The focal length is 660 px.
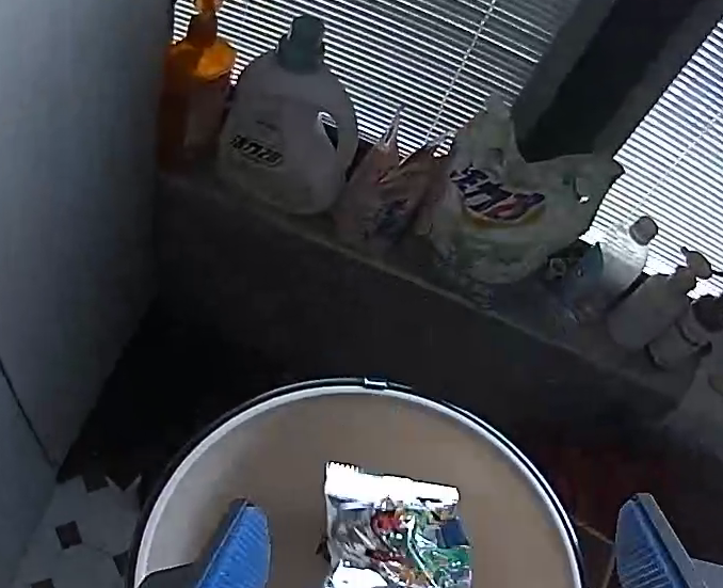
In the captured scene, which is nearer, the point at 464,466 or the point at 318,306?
the point at 464,466

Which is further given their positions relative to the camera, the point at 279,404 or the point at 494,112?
the point at 494,112

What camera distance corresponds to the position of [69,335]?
72.5 centimetres

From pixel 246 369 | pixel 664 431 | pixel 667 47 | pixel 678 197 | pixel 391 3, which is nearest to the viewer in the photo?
pixel 667 47

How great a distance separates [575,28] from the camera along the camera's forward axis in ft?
2.116

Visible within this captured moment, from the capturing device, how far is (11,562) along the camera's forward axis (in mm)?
745

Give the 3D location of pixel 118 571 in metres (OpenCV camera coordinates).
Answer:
(-0.374, 0.403, 0.872)

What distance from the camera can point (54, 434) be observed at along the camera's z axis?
2.582 feet

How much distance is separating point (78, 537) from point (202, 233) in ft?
1.619

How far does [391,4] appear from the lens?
0.695 meters

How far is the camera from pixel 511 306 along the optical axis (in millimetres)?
842

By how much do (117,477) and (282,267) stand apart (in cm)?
42.8

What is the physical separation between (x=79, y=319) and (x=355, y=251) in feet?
1.159

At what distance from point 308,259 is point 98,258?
27.3 cm

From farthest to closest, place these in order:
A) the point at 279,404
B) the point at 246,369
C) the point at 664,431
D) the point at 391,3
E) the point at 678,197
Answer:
the point at 246,369, the point at 664,431, the point at 678,197, the point at 391,3, the point at 279,404

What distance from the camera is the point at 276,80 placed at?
0.700m

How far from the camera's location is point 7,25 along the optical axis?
367mm

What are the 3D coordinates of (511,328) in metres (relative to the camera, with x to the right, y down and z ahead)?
(0.196, 0.044, 0.842)

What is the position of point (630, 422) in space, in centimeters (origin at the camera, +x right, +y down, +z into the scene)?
(40.5, 19.1, 91.7)

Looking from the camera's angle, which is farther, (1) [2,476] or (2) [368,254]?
(2) [368,254]

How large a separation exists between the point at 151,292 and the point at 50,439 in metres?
0.306

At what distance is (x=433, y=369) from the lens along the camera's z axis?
974 mm

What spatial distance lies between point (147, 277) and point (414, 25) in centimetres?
53.3
